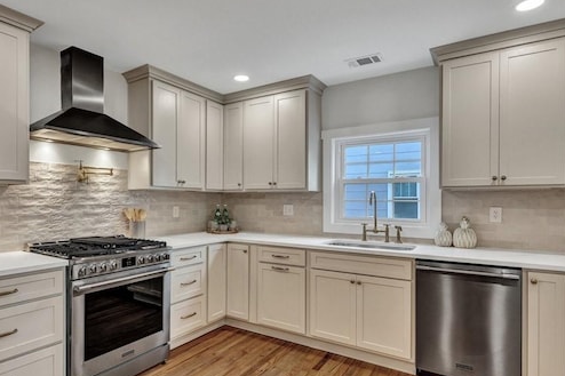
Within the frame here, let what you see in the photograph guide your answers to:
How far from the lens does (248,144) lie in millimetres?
3818

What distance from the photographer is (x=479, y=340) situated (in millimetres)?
2344

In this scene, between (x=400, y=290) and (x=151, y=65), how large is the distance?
2813mm

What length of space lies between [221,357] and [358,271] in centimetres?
134

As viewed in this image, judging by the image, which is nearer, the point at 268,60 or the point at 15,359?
the point at 15,359

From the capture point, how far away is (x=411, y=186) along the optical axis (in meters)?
3.34

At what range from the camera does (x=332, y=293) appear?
9.49ft

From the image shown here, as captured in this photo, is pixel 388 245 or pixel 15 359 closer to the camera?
pixel 15 359

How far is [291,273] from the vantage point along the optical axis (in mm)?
3095

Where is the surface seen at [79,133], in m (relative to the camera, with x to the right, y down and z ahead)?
(-1.40, -0.38, 2.36)

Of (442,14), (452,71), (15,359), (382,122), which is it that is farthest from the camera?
(382,122)

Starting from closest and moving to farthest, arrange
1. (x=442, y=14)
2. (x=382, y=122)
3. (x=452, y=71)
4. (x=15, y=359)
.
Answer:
(x=15, y=359) → (x=442, y=14) → (x=452, y=71) → (x=382, y=122)

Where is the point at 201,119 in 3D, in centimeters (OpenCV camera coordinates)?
(-86, -73, 372)

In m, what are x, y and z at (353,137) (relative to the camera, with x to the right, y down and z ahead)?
(0.71, -0.50, 3.56)

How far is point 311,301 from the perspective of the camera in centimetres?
299

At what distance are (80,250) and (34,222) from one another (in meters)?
0.62

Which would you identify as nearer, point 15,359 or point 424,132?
point 15,359

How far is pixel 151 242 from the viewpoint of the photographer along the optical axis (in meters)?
2.74

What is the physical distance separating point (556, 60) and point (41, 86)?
367cm

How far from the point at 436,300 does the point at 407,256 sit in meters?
0.35

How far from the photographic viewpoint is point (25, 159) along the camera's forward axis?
226cm

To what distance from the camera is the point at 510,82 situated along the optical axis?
259 centimetres

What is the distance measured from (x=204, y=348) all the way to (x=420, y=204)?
2.34 metres
